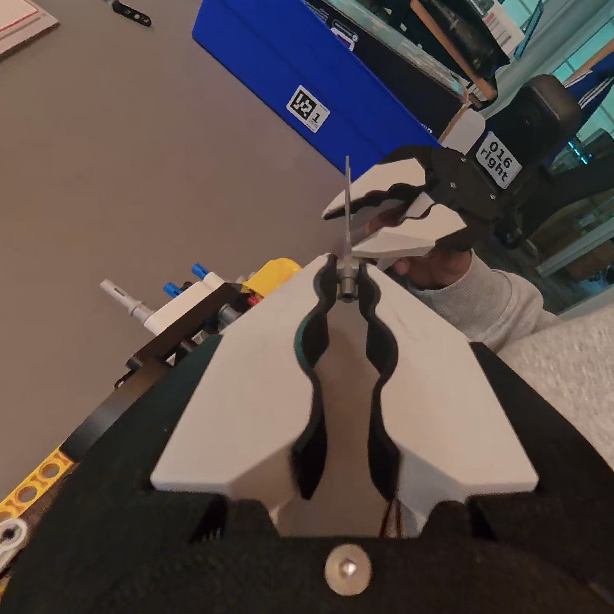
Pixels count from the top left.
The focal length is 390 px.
### Does the blade at (347, 215) fall at a range of less than 37 centimetres from the camera?
Yes

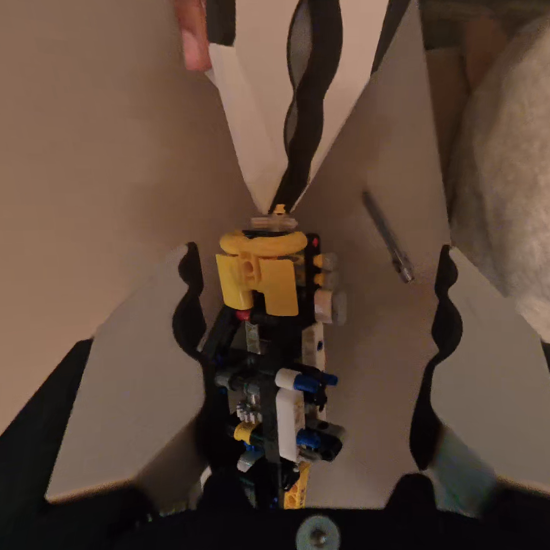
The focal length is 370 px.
### Does the lego model at (276, 346) fall at a range of less than 7 centimetres from the camera?
No

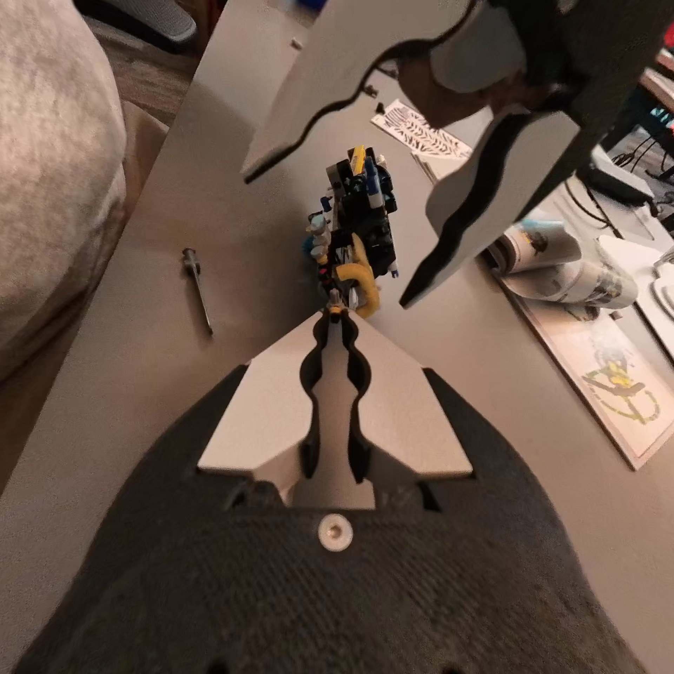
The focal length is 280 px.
### Does the instruction booklet at (601, 372) fall at a range of less than 11 centimetres from the camera?
No

